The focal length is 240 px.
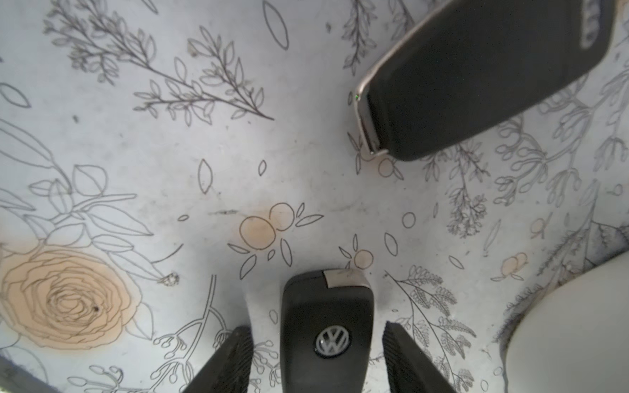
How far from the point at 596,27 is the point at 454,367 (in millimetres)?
143

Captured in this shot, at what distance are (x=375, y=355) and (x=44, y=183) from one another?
0.452ft

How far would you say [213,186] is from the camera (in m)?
0.077

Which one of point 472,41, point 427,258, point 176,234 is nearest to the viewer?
point 472,41

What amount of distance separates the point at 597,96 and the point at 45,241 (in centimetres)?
19.9

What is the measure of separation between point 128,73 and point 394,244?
0.101m

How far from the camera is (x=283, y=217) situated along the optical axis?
85mm

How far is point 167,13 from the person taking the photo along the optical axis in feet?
0.205

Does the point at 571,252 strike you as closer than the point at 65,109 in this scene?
No

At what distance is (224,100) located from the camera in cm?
7.1

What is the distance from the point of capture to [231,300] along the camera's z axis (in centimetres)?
9.1

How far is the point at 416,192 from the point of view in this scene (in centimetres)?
9.1

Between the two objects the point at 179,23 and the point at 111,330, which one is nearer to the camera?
the point at 179,23

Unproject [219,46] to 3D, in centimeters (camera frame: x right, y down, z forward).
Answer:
(-2.6, -3.9, 6.7)

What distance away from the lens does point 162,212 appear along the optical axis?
0.077 metres

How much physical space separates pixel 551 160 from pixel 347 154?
0.087 m

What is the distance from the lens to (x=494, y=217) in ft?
0.334

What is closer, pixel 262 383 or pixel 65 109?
pixel 65 109

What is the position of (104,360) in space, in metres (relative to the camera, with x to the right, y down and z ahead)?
(-0.079, 0.057, 0.089)

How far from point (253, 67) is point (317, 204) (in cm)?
4.5

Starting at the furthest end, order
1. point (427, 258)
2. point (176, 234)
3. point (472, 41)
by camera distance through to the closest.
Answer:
1. point (427, 258)
2. point (176, 234)
3. point (472, 41)

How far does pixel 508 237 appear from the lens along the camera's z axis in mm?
107

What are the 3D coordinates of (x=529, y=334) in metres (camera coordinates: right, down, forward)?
(0.103, 0.062, 0.114)
